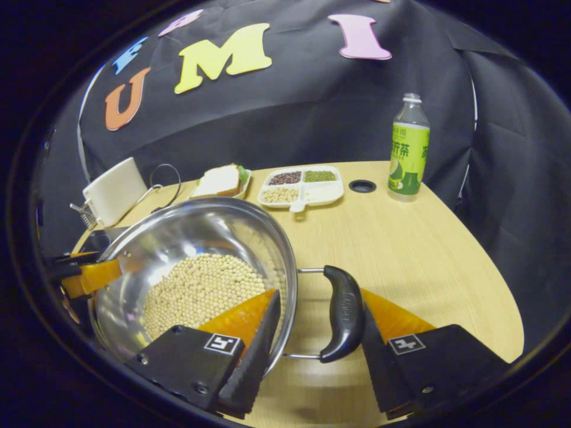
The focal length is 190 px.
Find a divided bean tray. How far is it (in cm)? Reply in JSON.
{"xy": [316, 194], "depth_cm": 34.0}
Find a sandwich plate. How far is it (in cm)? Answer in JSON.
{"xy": [245, 185], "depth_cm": 40.3}
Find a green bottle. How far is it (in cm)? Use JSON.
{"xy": [411, 122], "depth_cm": 23.0}
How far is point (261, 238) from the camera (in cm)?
18.7
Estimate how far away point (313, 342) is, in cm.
14.2
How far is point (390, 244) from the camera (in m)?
0.24
